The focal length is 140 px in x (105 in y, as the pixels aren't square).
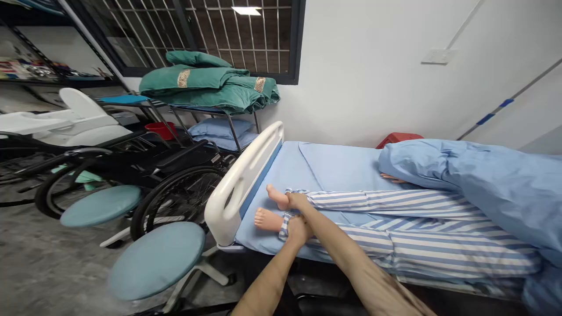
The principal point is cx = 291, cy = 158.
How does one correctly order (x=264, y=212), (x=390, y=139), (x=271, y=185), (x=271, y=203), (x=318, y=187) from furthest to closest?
(x=390, y=139)
(x=318, y=187)
(x=271, y=203)
(x=271, y=185)
(x=264, y=212)

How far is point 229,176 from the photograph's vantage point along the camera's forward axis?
16.94 inches

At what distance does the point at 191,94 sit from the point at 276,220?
3.984 ft

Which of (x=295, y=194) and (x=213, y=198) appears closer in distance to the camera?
(x=213, y=198)

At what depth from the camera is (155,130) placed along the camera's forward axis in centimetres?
137.4

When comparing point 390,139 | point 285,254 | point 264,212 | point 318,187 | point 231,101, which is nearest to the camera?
point 285,254

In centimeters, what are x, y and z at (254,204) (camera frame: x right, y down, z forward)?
(-16.3, 26.6, 59.9)

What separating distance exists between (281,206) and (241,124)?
116.9 cm

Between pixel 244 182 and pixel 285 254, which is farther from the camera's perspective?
pixel 244 182

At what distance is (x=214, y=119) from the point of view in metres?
1.279

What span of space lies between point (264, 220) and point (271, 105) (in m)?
1.329

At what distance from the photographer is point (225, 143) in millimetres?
1310

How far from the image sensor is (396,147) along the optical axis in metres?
0.734

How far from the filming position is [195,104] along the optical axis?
100.3 cm

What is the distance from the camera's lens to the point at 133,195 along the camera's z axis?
0.757 metres

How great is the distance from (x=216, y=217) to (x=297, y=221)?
249mm

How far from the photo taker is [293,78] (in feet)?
3.810

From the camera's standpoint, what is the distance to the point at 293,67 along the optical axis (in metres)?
1.111

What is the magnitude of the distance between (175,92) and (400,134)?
198.0cm

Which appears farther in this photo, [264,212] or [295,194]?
[295,194]

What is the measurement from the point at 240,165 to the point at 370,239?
534 millimetres

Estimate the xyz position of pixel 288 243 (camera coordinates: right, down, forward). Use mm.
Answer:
(-8, 316, 388)

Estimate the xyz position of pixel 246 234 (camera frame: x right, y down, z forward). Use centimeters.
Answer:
(-16.5, 36.1, 49.5)
